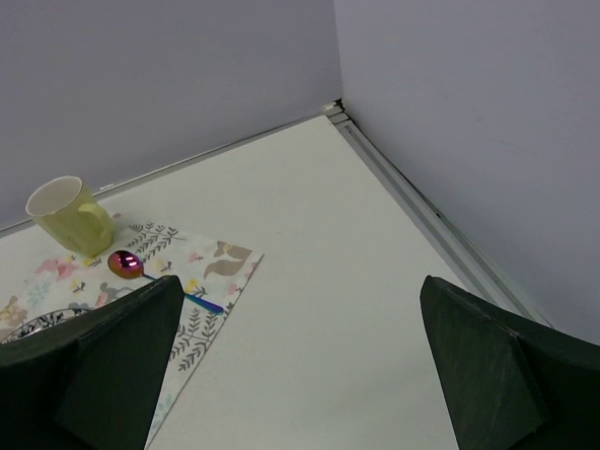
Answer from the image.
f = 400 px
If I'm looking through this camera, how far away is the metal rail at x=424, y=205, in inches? 23.1 inches
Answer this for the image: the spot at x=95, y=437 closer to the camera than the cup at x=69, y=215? yes
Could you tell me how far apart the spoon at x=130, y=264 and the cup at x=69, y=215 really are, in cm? 10.6 centimetres
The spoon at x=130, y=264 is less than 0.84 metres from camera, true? yes
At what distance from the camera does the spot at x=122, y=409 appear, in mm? 101 millimetres
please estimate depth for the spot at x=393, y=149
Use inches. 26.6 inches
